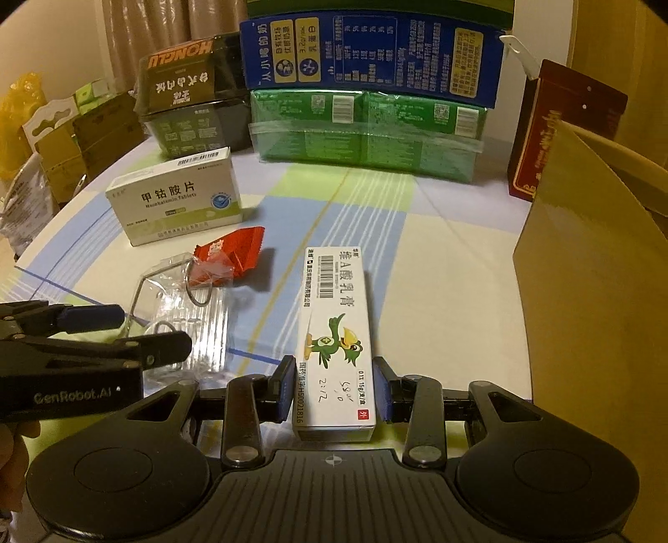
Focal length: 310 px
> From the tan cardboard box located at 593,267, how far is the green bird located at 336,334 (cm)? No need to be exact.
13 cm
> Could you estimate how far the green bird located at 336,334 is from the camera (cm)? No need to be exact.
14 cm
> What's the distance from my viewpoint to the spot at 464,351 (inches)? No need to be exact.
7 in
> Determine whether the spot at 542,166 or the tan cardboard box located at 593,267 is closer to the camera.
The tan cardboard box located at 593,267
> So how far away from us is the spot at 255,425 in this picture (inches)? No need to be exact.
3 in
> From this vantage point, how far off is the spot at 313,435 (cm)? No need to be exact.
12 cm
